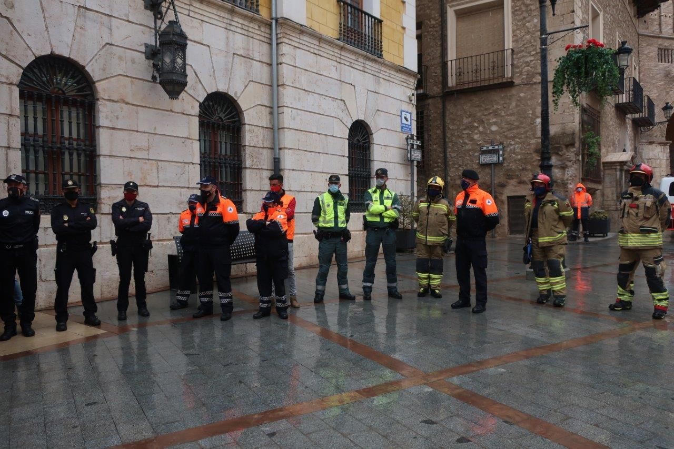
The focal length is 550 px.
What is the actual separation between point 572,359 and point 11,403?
188 inches

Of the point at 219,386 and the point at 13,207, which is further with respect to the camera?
the point at 13,207

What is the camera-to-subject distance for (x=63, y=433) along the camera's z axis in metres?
3.63

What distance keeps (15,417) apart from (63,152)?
5.11m

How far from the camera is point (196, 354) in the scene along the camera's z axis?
5426 mm

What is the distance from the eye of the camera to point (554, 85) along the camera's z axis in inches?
594

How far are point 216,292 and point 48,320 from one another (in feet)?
8.63

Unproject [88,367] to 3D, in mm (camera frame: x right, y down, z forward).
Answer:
(-2301, 1325, 5055)

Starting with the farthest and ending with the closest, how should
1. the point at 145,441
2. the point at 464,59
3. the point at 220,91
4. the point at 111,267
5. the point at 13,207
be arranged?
the point at 464,59 → the point at 220,91 → the point at 111,267 → the point at 13,207 → the point at 145,441

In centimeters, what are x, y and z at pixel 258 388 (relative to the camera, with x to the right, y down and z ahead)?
(-64, 133, 443)

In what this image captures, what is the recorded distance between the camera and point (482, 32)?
64.9ft

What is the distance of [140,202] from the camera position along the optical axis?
23.8 feet

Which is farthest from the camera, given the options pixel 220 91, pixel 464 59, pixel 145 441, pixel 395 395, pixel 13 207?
pixel 464 59

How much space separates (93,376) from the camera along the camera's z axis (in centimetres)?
481

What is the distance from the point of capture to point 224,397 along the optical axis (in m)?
4.24

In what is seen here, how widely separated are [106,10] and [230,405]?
6.94m

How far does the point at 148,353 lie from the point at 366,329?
2.39m

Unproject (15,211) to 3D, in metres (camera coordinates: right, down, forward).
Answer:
(-3.60, -0.15, 6.12)

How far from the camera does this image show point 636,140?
27.9m

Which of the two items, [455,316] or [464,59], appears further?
[464,59]

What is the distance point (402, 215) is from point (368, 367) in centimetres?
946

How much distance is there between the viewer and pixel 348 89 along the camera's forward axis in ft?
43.1
